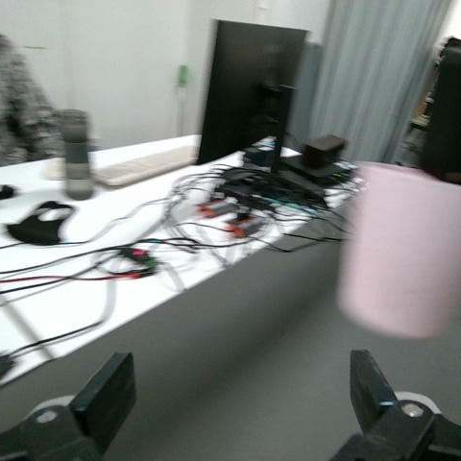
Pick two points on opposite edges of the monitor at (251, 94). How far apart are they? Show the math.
Physical span ≈ 30.7 cm
Opposite edges: (244, 148), (261, 25)
Apparent span = √((261 − 244)² + (148 − 25)²) = 124 px
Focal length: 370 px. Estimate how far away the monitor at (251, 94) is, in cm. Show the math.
Depth = focal length × physical span / apparent span = 370 × 30.7 / 124 = 91.6 cm
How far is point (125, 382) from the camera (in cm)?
14.2
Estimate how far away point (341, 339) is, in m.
0.685
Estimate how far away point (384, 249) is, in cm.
17.4
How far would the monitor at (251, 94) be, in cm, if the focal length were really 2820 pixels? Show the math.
Depth = focal length × physical span / apparent span = 2820 × 30.7 / 124 = 698.2 cm
